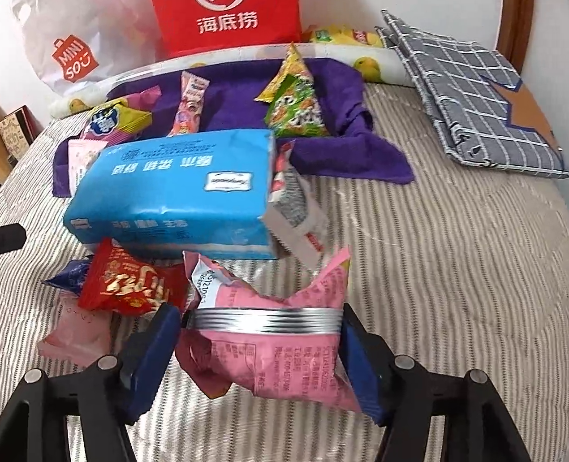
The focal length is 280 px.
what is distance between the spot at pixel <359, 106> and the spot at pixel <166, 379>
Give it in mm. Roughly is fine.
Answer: about 281 millimetres
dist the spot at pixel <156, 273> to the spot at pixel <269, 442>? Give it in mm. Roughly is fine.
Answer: about 129 millimetres
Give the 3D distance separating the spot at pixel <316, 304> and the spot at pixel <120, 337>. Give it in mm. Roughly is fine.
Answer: about 150 millimetres
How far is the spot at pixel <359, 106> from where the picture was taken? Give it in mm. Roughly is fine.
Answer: about 244 millimetres
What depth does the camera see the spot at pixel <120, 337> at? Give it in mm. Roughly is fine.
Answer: about 161 millimetres
